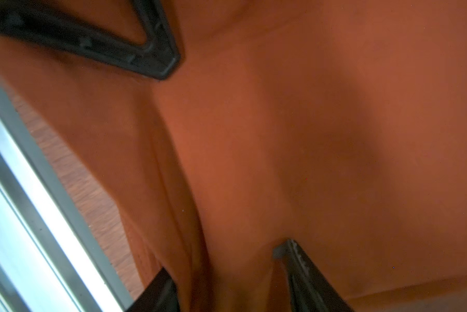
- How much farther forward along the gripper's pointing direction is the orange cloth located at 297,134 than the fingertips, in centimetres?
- approximately 2.2 centimetres
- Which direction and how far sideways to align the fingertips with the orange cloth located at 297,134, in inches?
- 1.1 inches to the right
